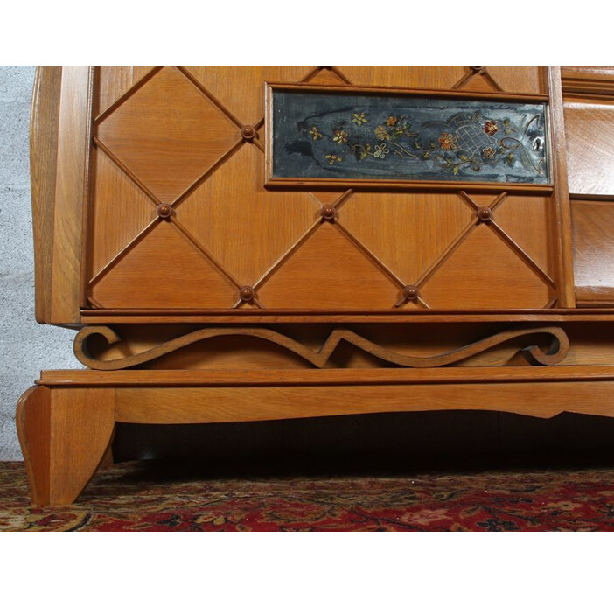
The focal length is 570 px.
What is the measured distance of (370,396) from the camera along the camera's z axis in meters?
0.86

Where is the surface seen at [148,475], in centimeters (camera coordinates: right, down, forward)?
(-29, 31, 107)

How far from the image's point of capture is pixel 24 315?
134cm

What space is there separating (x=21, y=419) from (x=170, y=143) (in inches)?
18.4

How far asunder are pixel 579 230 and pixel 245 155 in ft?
2.00

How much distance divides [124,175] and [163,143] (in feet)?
0.26

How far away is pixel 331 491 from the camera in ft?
2.95

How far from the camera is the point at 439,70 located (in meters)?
0.97

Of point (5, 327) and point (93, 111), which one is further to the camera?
point (5, 327)

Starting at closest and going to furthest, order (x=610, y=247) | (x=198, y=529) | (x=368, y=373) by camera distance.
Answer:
(x=198, y=529) → (x=368, y=373) → (x=610, y=247)

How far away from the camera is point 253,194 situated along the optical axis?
0.92 metres

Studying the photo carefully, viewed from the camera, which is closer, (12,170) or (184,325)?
(184,325)

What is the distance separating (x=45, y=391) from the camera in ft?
2.66

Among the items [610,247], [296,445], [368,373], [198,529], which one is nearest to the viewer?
[198,529]

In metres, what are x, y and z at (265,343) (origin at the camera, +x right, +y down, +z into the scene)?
(-0.07, 0.06, 0.94)

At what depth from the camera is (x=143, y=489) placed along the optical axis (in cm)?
93

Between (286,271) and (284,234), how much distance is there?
60 millimetres

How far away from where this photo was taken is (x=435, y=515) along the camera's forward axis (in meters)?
0.74

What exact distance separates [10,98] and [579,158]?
127 centimetres

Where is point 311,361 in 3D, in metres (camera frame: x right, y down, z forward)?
(0.01, 0.09, 0.90)

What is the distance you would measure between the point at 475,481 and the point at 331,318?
1.24 ft

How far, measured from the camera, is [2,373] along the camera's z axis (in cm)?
132

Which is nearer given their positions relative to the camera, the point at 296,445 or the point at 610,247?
the point at 610,247
